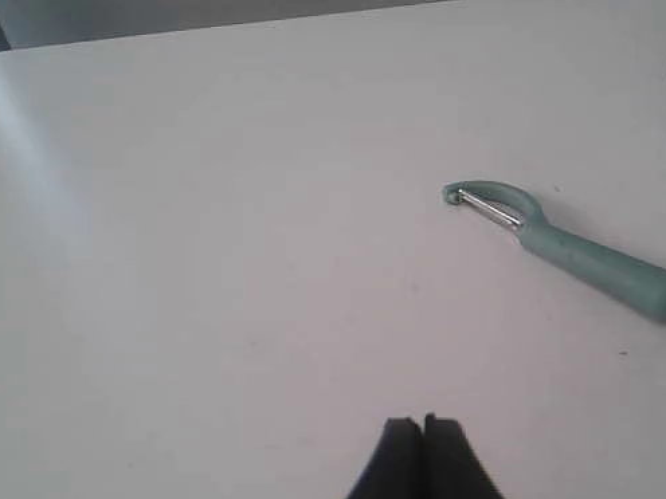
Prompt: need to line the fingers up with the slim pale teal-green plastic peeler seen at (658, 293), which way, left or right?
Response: The slim pale teal-green plastic peeler? right.

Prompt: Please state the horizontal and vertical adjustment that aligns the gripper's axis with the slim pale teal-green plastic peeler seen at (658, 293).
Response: It's 0.109m to the right and 0.034m down in the gripper's frame.

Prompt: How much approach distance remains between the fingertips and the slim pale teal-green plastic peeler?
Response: The slim pale teal-green plastic peeler: 0.178m.

